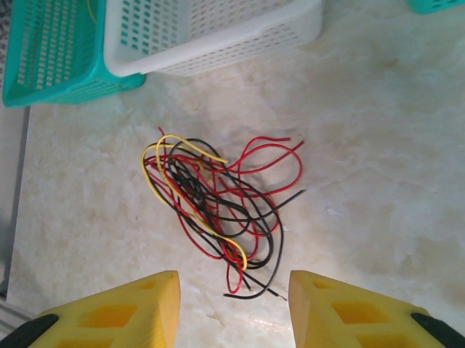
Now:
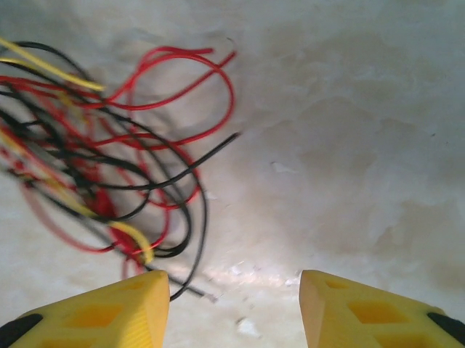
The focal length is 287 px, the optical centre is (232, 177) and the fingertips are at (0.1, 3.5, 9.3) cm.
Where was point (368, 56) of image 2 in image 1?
[388, 143]
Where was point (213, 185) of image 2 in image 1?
[288, 222]
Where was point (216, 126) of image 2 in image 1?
[291, 184]
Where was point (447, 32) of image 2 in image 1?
[438, 129]
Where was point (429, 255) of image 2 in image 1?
[439, 277]
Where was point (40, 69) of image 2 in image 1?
[190, 150]
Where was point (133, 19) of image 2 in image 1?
[243, 120]
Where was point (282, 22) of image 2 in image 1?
[332, 123]
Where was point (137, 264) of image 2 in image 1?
[236, 271]
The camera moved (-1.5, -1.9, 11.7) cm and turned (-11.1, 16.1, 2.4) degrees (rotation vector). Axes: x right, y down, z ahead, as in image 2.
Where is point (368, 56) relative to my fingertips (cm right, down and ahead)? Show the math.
Match in image 1: (388, 143)
Lens distortion: small
Corrected for the turn = (388, 143) rotated by (11.1, -16.1, -2.4) degrees = (297, 86)
Disparity in x = 297 - 368 = -71 px
Pixels from centre = 297 - 232 = 65 px
Depth = (focal length * move right - pixels from centre * move ahead) / disparity = (287 * (-1.5) - 65 * 11.7) / (-71) = (-430.5 - 760.5) / (-71) = -1191 / (-71) = 16.8 cm
Right of the camera = (x - centre x) * depth / focal length = (368 - 232) * 16.8 / 287 = 8.0 cm
Down from the camera = (y - centre y) * depth / focal length = (56 - 177) * 16.8 / 287 = -7.1 cm
Offset = (right, down, depth) - fingertips = (8.0, -7.1, 16.8) - (0.1, 3.5, 9.3) = (7.9, -10.6, 7.5) cm
Between the fingers? no
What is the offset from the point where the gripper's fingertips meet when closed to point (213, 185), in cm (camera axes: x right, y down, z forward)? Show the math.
Match in image 1: (288, 222)
Lens distortion: small
Corrected for the turn = (288, 222) rotated by (11.1, -16.1, -2.4) degrees = (207, 165)
Disparity in y = 165 - 185 = -20 px
Pixels from centre = 165 - 177 = -12 px
Depth = (focal length * move down - pixels from centre * move ahead) / disparity = (287 * (-1.9) - (-12) * 11.7) / (-20) = (-545.3 - (-140.4)) / (-20) = -404.9 / (-20) = 20.2 cm
Right of the camera = (x - centre x) * depth / focal length = (213 - 232) * 20.2 / 287 = -1.3 cm
Down from the camera = (y - centre y) * depth / focal length = (185 - 177) * 20.2 / 287 = 0.6 cm
Offset = (right, down, depth) - fingertips = (-1.3, 0.6, 20.2) - (0.1, 3.5, 9.3) = (-1.4, -2.9, 10.9) cm
Between the fingers? no
